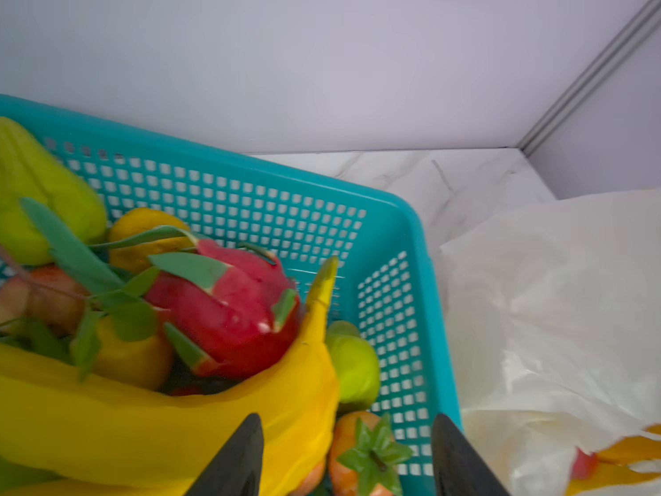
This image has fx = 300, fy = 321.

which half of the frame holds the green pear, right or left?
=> left
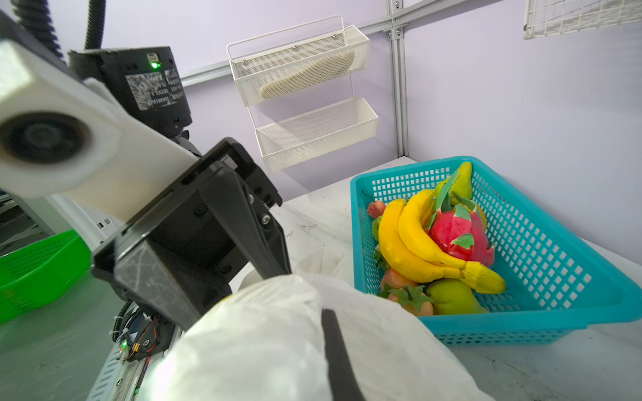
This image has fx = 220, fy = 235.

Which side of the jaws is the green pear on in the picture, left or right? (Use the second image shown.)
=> right
